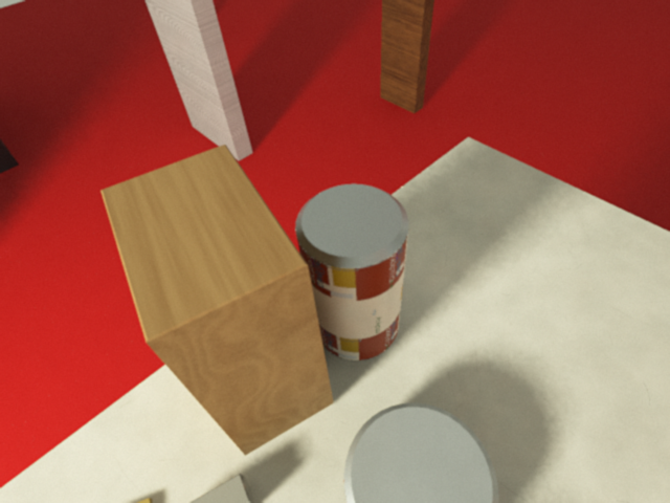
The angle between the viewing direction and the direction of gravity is 40 deg.
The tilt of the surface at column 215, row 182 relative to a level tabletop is 0 deg.
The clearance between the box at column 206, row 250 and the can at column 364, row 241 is 0.014 metres.
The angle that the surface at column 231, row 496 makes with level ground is 0 deg.
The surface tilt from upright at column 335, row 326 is 0 deg.
